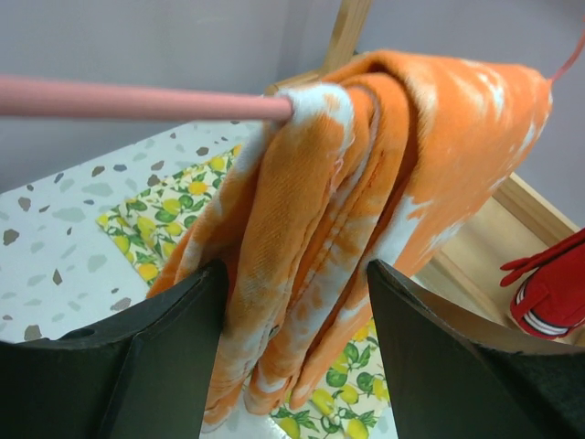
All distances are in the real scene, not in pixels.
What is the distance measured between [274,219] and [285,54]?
0.580 meters

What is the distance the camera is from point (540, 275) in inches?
14.07

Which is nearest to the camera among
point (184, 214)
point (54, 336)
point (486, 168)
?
point (486, 168)

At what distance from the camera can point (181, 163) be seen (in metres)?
0.483

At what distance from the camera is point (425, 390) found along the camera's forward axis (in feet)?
0.272

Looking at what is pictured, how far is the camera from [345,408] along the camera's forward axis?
1.165 feet

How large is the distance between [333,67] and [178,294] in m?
0.515

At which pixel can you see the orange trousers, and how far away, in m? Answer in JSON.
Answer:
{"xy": [366, 155], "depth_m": 0.110}

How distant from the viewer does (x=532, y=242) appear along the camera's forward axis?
1.769 feet

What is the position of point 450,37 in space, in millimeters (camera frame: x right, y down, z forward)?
(248, -310, 586)

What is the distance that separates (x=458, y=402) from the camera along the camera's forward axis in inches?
2.60

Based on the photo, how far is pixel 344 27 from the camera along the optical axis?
488 mm

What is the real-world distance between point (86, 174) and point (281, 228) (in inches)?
16.88

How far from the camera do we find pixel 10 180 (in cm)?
42.8

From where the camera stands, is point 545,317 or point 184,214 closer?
point 545,317

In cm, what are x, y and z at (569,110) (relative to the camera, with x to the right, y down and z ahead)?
(38.7, -16.5, 51.0)

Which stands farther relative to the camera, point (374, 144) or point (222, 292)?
point (222, 292)

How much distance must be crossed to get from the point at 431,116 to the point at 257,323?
0.092 metres
